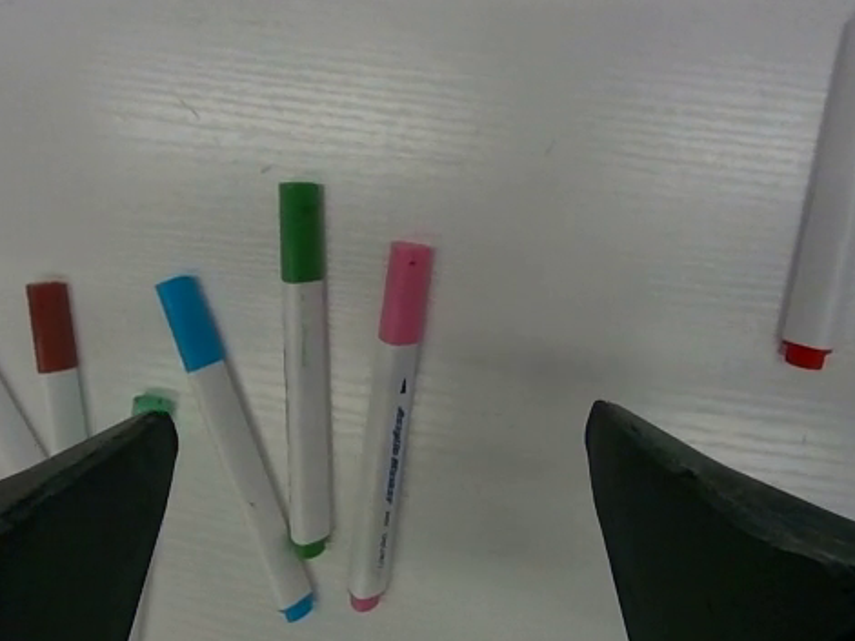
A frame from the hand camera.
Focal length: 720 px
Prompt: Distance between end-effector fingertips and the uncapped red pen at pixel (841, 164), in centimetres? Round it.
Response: approx 15 cm

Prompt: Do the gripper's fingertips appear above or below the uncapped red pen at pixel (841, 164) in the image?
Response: below

